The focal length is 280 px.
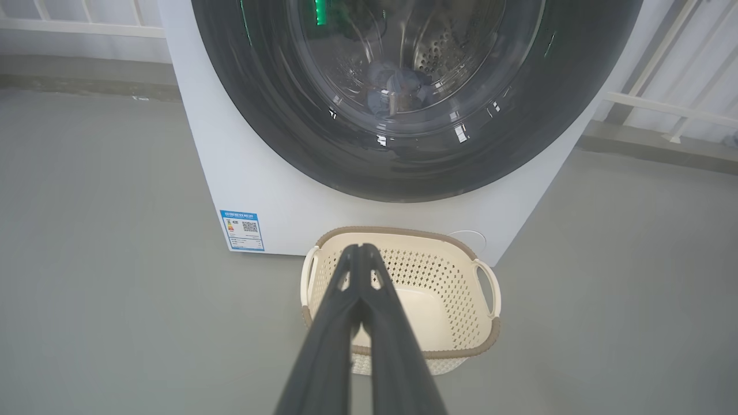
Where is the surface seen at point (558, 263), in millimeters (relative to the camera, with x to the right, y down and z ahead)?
(470, 152, 680)

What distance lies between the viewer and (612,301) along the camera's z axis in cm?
60.8

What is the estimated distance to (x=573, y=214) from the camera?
2.756 ft

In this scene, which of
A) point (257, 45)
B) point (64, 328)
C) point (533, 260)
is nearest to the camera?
point (257, 45)

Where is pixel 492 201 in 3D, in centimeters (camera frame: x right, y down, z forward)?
(22.7, 0.0, 50.9)

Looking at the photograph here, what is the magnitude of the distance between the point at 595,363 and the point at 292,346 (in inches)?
21.64

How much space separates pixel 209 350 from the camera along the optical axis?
45.6 centimetres

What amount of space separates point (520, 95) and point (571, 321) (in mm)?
486

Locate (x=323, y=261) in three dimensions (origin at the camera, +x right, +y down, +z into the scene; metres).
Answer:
(-0.073, 0.105, 0.496)

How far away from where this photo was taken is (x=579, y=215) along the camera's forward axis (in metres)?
0.840

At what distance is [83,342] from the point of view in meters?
0.440

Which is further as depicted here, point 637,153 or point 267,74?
point 637,153

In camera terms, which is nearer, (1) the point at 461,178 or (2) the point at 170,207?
(1) the point at 461,178

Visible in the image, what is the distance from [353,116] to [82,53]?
1.311 meters

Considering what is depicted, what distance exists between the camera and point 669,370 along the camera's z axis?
49.5cm

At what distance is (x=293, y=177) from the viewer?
0.469 metres

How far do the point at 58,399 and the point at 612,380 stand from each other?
890mm

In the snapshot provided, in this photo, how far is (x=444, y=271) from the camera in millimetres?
547

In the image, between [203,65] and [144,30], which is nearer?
[203,65]

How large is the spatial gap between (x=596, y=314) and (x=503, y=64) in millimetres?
559

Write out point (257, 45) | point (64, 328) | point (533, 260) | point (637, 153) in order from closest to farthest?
point (257, 45)
point (64, 328)
point (533, 260)
point (637, 153)

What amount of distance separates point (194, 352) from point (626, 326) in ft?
2.717

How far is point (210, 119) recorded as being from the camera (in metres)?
0.401
